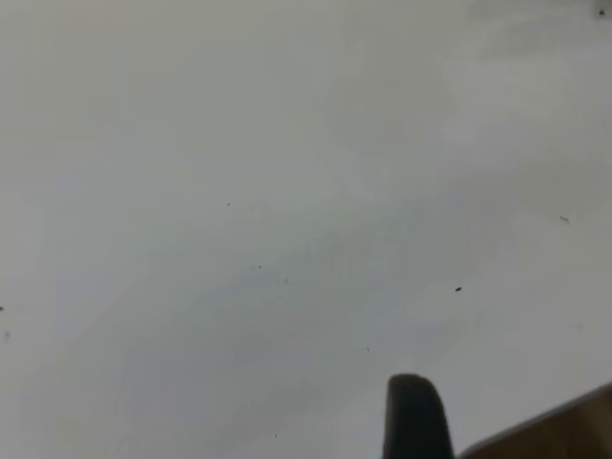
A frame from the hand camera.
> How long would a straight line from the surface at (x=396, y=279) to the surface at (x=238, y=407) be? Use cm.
Straight line: 12.5 centimeters.
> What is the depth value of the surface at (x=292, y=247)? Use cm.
The depth is 48.5 centimeters.
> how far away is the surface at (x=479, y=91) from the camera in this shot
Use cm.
About 53.3 centimeters from the camera.
